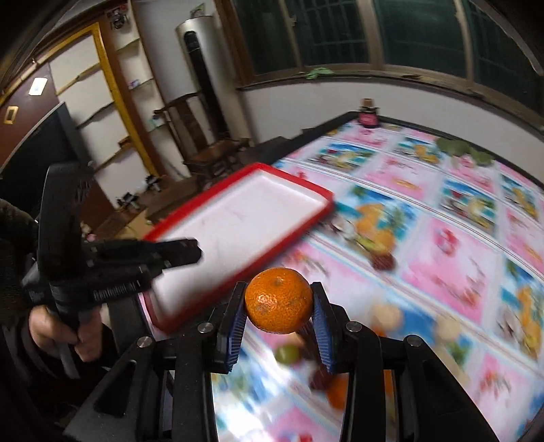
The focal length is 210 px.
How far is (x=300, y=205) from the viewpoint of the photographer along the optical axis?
1.074 feet

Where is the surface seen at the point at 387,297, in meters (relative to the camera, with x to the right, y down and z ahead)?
(0.118, 0.068, 0.195)

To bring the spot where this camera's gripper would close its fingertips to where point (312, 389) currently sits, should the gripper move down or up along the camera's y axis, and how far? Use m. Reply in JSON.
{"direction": "down", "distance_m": 0.103}

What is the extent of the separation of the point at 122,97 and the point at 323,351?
2104 mm

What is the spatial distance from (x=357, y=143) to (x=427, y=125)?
0.92 metres

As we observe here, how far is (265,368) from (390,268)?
170 millimetres

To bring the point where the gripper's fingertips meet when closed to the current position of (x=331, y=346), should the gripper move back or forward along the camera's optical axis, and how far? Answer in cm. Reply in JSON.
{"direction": "back", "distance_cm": 5.9}

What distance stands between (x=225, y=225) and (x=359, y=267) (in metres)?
0.21

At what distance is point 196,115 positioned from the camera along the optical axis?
4.877 ft

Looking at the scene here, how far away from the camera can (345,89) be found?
1106 millimetres

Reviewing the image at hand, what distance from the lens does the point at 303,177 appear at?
15.44 inches

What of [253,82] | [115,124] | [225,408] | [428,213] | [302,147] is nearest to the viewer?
[225,408]

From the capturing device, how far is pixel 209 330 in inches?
2.99

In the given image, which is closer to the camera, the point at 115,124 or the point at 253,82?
the point at 115,124

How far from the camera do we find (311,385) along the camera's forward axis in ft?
0.48

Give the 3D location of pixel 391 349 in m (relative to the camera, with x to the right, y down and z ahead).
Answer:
(0.046, 0.046, 0.066)

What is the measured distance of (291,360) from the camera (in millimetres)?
161

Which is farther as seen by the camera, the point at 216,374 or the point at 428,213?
the point at 428,213

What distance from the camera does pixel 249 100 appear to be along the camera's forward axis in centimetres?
173.7

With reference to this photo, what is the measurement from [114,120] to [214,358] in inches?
84.58

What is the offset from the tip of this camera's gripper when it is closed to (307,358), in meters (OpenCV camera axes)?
(0.027, 0.081, 0.043)

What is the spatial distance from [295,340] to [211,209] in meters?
0.28

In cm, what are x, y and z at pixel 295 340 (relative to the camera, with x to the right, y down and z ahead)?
(1.8, 10.6, 18.9)

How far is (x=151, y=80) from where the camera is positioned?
1.22 meters

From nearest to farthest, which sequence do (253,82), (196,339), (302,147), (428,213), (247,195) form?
(196,339)
(428,213)
(247,195)
(302,147)
(253,82)

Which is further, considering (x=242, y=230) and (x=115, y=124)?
(x=115, y=124)

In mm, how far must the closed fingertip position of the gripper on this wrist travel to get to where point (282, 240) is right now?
122
